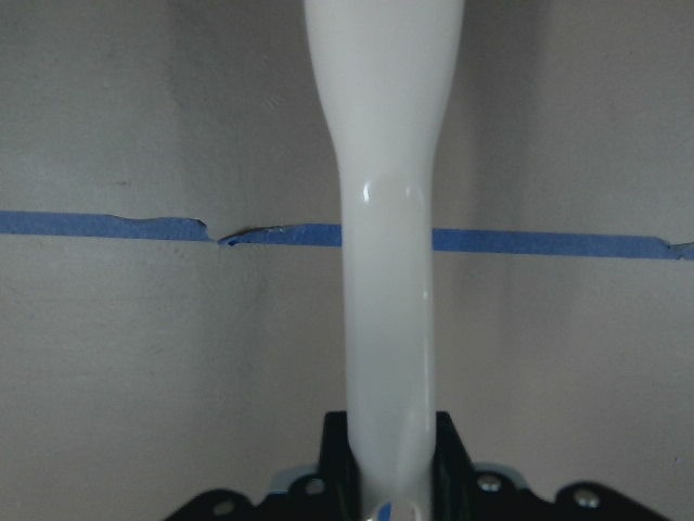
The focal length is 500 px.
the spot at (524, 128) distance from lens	190 mm
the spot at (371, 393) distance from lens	133 mm
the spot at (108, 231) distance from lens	207 mm
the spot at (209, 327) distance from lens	225 mm
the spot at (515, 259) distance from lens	211 mm
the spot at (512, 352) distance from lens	230 mm
